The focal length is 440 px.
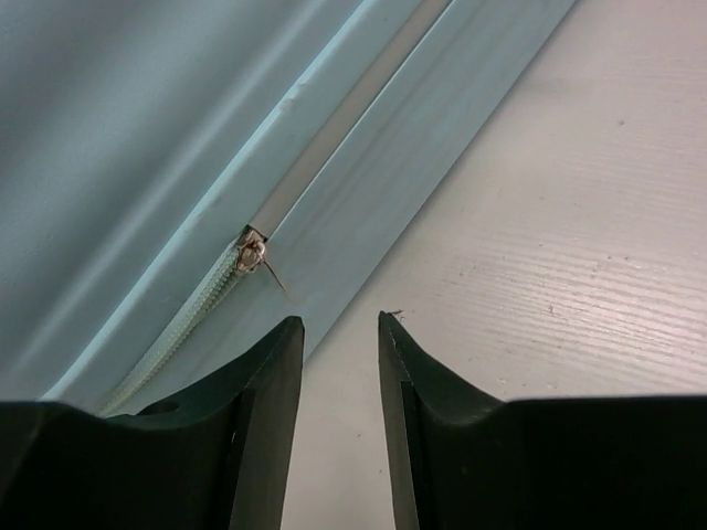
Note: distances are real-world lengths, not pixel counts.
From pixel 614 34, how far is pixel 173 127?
0.920 feet

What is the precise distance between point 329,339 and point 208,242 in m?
0.132

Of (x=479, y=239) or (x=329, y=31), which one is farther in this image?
(x=479, y=239)

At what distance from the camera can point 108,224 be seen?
0.113 m

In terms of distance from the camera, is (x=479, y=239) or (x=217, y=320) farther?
(x=479, y=239)

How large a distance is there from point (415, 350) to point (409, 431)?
44 millimetres

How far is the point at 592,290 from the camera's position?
22.1cm

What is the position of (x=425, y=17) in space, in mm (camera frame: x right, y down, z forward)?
(26, -93, 167)

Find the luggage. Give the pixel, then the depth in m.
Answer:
(144, 133), 0.111 m

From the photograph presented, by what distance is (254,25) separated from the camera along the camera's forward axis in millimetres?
121

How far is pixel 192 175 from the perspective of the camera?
0.124 meters

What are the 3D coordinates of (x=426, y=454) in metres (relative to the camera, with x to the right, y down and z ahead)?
(0.008, 0.023, 0.052)

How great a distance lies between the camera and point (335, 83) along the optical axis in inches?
5.73

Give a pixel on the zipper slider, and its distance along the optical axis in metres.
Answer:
[252,252], 0.146 metres

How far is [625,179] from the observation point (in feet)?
0.777

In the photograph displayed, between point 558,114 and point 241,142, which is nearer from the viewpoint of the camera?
point 241,142

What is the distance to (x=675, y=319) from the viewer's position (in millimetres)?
205

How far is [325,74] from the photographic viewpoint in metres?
0.140

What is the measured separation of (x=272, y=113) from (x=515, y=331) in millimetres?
162
